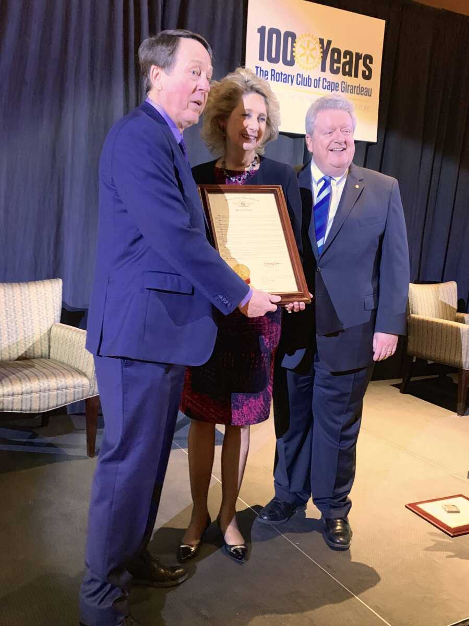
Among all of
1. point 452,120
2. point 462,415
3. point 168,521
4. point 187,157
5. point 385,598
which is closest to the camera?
point 187,157

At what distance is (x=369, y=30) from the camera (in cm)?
488

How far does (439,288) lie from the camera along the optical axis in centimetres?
536

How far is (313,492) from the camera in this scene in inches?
103

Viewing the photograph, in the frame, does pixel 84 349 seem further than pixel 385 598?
Yes

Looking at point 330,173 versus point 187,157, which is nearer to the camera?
point 187,157

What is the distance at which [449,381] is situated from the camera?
561 cm

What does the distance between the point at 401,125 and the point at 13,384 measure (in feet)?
12.7

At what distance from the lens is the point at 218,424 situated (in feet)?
12.0

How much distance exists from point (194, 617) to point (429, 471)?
1849 millimetres

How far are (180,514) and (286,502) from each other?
1.56 ft

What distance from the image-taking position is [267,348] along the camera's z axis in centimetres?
226

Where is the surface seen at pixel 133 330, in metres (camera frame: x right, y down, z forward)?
(-0.27, 0.05, 1.66)

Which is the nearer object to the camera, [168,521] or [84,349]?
[168,521]

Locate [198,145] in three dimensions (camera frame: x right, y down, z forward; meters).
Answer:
(-0.25, -1.17, 4.35)

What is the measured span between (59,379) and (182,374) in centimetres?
167

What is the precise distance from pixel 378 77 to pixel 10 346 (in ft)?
11.6

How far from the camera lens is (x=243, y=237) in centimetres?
205

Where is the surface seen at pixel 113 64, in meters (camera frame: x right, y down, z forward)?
(-0.77, -1.58, 3.93)

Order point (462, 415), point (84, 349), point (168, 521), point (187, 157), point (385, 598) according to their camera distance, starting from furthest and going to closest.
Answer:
point (462, 415) → point (84, 349) → point (168, 521) → point (385, 598) → point (187, 157)

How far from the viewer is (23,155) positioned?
3.78 metres

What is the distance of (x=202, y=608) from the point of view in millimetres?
2068

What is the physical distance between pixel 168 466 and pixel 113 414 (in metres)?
1.66
